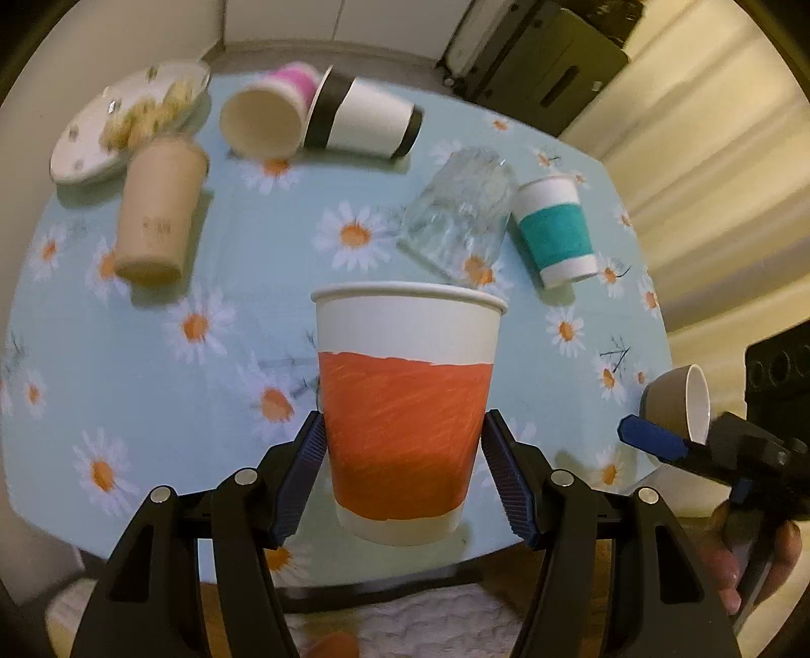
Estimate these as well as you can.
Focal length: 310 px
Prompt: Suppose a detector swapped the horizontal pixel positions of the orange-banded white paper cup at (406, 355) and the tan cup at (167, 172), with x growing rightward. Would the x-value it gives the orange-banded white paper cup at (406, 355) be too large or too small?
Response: Too small

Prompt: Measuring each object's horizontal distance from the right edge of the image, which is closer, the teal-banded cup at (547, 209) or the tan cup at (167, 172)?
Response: The teal-banded cup

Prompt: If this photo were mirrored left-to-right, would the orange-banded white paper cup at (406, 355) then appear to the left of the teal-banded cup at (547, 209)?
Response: No

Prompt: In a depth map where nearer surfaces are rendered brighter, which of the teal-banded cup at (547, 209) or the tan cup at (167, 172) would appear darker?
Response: The teal-banded cup

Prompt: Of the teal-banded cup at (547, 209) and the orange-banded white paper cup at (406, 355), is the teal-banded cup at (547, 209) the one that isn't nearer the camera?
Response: Yes

